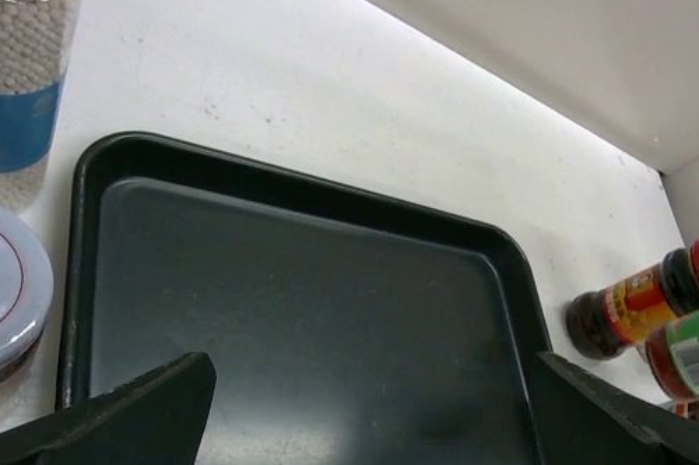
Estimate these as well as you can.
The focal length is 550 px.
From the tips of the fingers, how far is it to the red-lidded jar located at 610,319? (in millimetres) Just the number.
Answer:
378
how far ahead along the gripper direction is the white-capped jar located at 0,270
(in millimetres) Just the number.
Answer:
31
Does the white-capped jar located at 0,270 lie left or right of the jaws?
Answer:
left
